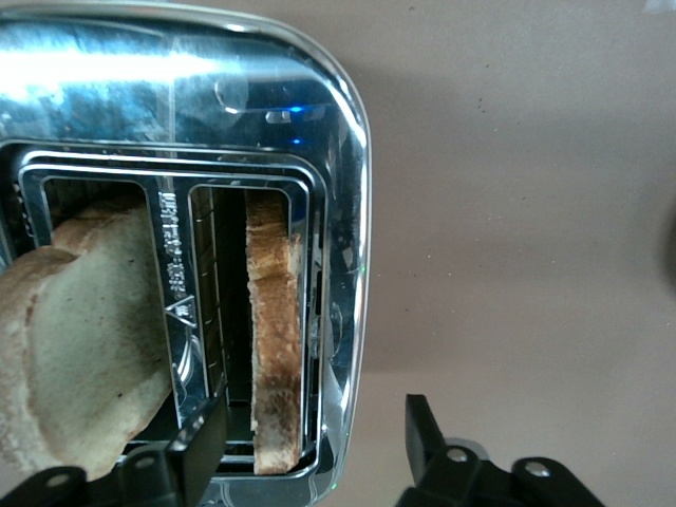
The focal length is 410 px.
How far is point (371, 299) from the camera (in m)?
0.376
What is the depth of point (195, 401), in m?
0.187
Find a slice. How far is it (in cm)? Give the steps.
Pixel: (270, 252)
Edge pixels: (254, 333), (299, 331)
Size in the image = √((299 - 254)² + (333 - 331)²) = 45 px
Physical size ≈ 1.5 cm
Depth = focal length × physical size / size in the image = 410 × 1.5 / 45 = 13.7 cm
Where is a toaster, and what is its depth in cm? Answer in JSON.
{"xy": [188, 106], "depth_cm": 13.1}
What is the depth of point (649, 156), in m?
0.332
